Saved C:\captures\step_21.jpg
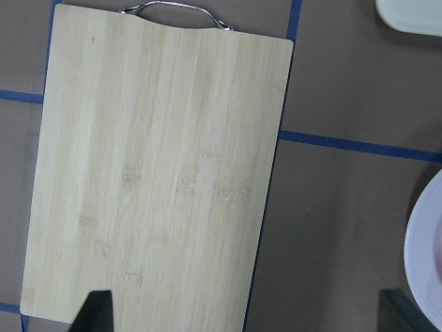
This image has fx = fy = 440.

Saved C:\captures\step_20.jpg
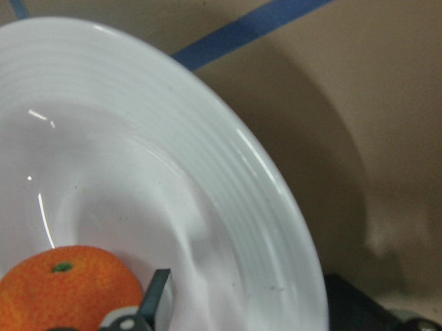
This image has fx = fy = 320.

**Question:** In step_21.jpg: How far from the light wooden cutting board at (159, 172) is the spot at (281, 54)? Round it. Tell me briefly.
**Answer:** ~0.17 m

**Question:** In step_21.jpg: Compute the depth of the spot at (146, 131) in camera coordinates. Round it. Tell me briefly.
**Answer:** Somewhere near 0.45 m.

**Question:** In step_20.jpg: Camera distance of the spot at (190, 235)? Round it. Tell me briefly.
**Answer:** 0.15 m.

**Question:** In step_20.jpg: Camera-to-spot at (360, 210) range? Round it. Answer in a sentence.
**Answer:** It's 0.12 m away.

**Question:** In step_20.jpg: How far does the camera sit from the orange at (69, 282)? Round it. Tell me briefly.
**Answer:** Around 0.14 m.

